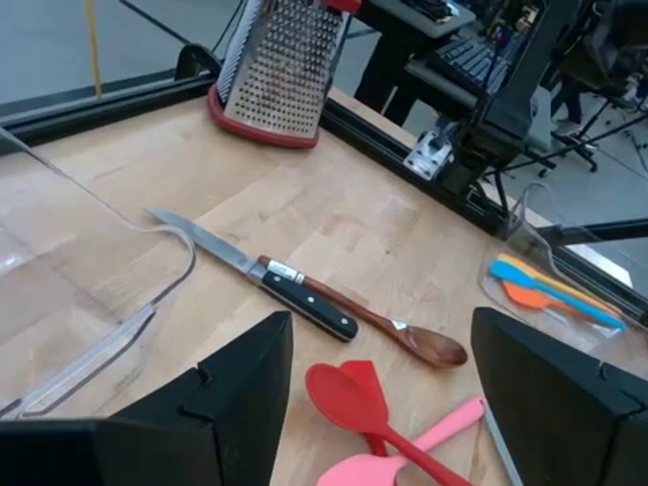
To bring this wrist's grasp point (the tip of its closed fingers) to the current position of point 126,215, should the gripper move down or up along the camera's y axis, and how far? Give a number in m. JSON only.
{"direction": "up", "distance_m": 0.045}

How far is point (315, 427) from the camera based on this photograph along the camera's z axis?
0.324m

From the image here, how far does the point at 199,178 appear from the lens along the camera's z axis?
0.481 m

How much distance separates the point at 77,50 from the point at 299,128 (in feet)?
7.339

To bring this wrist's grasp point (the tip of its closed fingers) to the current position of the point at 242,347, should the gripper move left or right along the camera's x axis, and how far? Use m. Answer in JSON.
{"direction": "left", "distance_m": 0.029}

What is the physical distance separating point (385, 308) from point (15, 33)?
256.1cm

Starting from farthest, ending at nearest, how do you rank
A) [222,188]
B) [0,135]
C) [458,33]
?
[458,33] > [222,188] > [0,135]

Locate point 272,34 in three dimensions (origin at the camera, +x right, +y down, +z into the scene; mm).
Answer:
(-60, -240, 506)

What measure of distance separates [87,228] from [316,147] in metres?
0.346

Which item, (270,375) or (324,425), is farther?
(324,425)

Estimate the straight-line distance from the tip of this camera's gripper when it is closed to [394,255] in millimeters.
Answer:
416

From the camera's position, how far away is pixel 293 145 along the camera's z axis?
23.15 inches

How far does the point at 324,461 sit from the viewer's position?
308 mm

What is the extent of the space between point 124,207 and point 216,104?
0.712ft

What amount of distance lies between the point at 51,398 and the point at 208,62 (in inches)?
21.79

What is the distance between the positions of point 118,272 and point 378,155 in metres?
0.436

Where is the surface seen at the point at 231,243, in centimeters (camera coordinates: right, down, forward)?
(-9.0, 0.1, 43.0)

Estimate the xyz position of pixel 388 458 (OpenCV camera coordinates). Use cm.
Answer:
(4.7, 15.7, 31.5)

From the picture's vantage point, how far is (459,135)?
2.050ft

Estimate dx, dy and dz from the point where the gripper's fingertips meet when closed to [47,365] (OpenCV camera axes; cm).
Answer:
(-19.2, 5.9, 17.6)

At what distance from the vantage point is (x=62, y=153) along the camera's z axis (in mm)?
428

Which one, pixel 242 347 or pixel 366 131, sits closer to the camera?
pixel 242 347

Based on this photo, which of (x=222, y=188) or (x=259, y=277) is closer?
(x=259, y=277)

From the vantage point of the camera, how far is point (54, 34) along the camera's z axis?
2298mm

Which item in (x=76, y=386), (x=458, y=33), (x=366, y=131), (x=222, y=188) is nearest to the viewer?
(x=76, y=386)

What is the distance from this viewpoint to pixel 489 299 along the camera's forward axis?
20.89 inches

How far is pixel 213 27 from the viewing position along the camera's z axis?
320.5 cm
